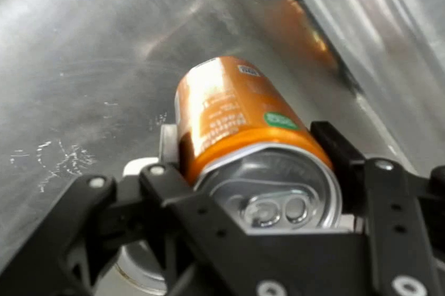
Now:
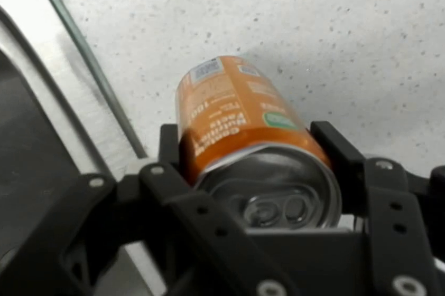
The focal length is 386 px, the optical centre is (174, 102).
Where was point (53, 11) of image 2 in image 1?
out of view
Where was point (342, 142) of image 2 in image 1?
on the gripper
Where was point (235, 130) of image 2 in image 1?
moved
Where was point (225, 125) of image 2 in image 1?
moved
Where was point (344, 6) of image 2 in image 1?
out of view
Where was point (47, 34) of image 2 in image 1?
out of view
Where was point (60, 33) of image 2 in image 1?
out of view
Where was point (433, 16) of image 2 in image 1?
out of view
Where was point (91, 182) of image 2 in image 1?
on the gripper
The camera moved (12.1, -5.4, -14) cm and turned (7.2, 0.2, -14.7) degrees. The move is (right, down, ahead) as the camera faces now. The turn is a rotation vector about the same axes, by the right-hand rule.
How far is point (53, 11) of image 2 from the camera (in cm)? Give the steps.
Match in image 1: out of view, so can't triangulate
Estimated depth ≈ 24.3 cm
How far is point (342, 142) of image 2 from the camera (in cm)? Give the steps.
Match in image 1: it moves with the camera, so can't triangulate
Estimated depth ≈ 14.5 cm
